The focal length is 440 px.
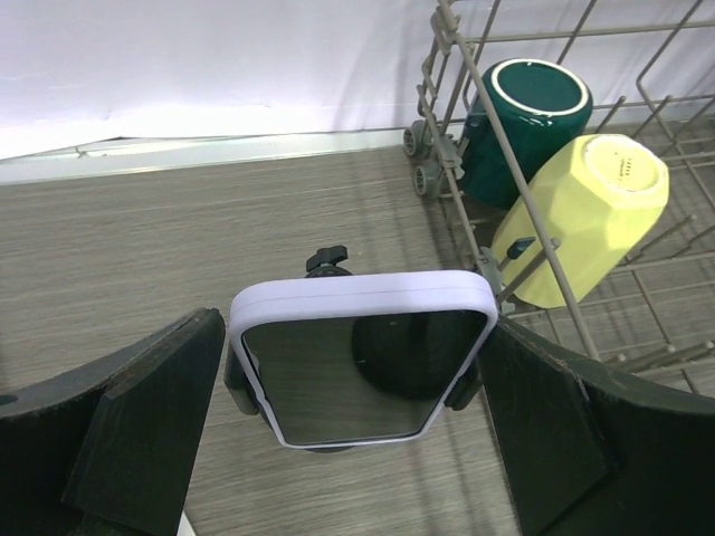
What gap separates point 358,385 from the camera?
0.524 ft

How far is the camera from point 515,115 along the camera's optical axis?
297 millimetres

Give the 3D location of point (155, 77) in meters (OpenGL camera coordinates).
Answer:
(-0.177, 0.169, -0.380)

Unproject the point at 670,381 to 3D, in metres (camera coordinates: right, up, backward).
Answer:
(0.258, -0.092, -0.358)

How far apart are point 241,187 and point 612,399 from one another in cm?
37.9

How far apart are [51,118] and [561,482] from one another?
48.0 cm

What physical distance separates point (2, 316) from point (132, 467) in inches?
13.49

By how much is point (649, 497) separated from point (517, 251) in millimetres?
216

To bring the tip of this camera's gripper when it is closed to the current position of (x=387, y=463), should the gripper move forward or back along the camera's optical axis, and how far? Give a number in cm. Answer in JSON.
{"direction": "forward", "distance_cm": 16.8}

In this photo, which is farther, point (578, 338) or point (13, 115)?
point (13, 115)

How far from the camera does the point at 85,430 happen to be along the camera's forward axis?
0.07 meters

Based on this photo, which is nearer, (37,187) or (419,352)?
(419,352)

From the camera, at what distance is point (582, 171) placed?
252mm

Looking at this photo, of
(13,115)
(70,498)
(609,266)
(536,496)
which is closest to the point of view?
(70,498)

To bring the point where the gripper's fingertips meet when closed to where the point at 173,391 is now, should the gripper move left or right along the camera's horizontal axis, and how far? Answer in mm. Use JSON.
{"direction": "left", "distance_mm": 43}

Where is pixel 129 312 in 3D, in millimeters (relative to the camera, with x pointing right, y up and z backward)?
(-184, -33, -350)

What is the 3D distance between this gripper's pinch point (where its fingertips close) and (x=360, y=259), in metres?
0.24

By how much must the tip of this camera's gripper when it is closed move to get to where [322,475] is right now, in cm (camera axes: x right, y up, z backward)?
(-2.2, -12.8, -16.2)

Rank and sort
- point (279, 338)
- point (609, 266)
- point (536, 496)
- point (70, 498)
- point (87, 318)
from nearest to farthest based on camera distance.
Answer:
point (70, 498), point (536, 496), point (279, 338), point (609, 266), point (87, 318)

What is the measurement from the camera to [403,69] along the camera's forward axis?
426 mm

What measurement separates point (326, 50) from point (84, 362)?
0.33 metres

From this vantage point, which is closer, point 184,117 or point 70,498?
point 70,498

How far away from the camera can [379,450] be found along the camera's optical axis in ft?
1.05

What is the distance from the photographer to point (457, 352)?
0.466 feet

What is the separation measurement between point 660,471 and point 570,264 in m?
0.24

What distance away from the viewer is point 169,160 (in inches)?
16.37

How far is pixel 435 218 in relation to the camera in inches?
16.14
